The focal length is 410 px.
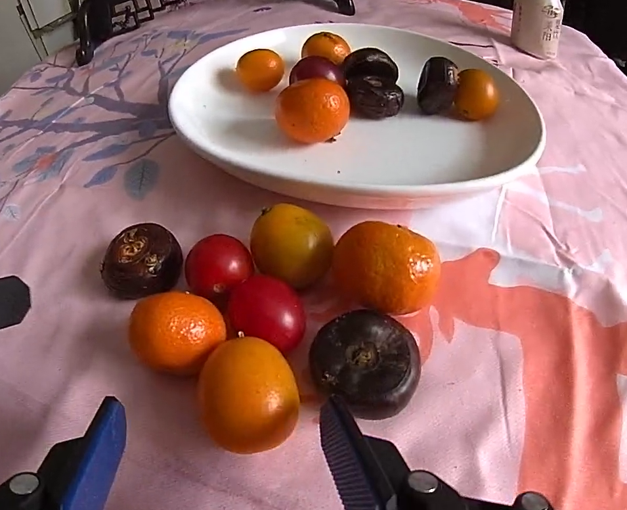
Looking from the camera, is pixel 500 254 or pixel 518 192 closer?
pixel 500 254

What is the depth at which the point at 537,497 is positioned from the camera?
0.224 feet

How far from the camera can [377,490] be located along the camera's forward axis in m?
0.075

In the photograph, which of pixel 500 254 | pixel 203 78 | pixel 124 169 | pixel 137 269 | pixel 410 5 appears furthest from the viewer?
pixel 410 5

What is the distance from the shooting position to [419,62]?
320 mm

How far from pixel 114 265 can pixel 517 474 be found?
197 mm

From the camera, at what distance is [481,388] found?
149mm

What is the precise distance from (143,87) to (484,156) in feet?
1.021

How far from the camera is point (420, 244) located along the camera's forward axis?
0.508 ft

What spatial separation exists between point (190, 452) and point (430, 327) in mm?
111

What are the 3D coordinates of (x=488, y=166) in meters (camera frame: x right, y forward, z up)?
(0.108, 0.227, 0.055)

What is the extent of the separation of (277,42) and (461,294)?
27.0 centimetres

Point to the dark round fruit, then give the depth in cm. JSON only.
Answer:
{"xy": [364, 364], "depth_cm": 13.6}

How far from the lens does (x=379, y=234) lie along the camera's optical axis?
6.10 inches

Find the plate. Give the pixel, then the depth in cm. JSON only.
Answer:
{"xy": [363, 162], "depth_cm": 23.5}

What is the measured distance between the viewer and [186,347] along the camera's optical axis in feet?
0.439

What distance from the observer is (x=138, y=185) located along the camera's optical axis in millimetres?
241

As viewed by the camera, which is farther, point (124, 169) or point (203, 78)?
point (203, 78)

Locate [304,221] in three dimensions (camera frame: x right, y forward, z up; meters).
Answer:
(-0.003, 0.168, 0.014)
